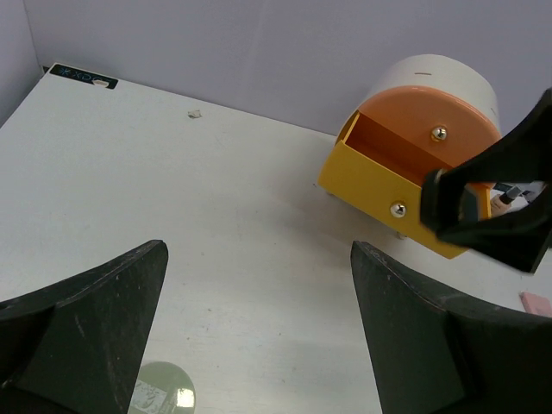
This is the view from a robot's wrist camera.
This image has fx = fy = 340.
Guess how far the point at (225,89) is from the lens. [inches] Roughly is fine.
27 inches
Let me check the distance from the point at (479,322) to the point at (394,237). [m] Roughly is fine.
0.58 meters
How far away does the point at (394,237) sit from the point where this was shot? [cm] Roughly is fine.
61 centimeters
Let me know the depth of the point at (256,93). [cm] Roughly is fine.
68 centimeters
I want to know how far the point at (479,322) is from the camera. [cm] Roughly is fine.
6 centimeters
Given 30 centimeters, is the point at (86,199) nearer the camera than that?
nope
